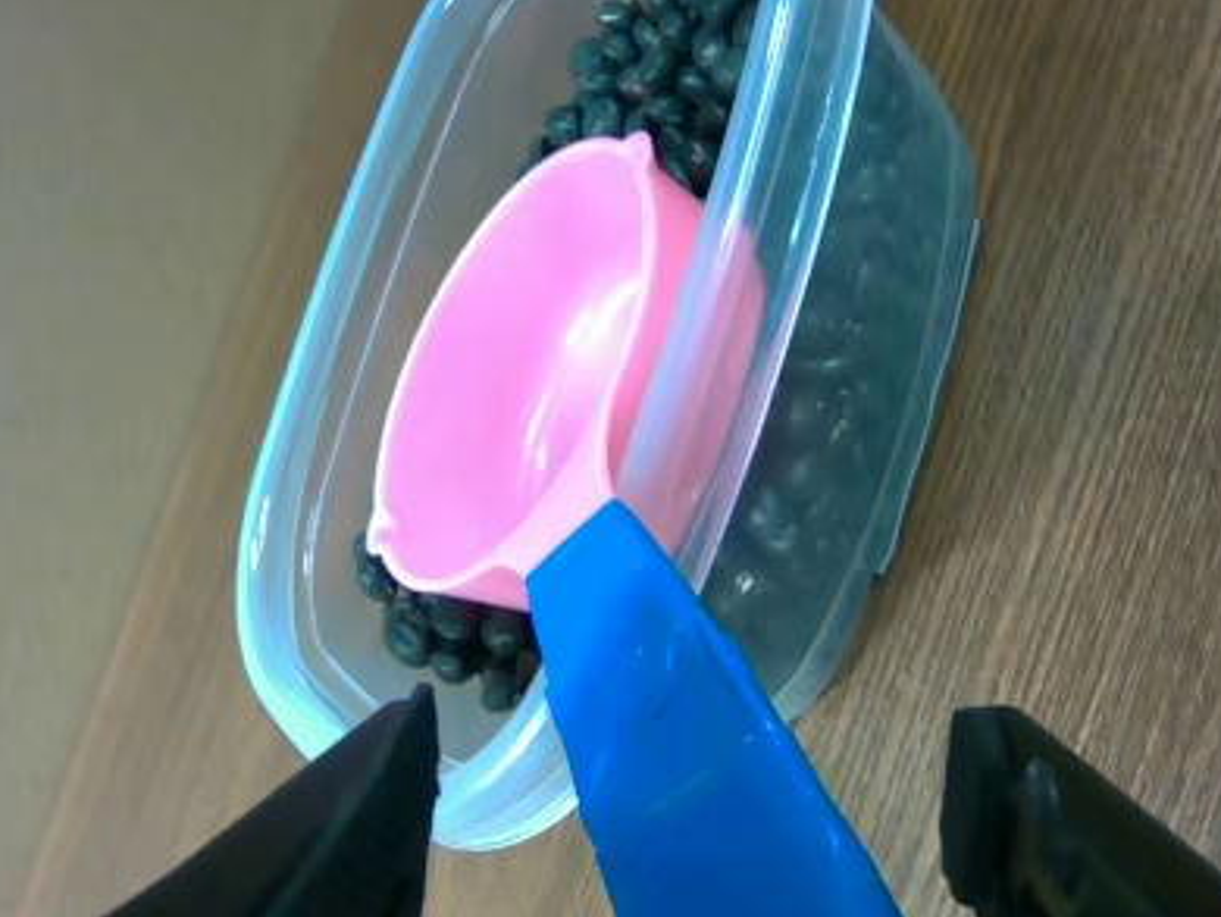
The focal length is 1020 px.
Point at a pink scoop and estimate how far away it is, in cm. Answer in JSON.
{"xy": [533, 355], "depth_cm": 18.6}
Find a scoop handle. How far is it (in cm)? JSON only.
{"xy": [734, 862], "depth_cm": 8.0}
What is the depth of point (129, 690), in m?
0.423
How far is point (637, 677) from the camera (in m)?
0.098
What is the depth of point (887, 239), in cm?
16.0
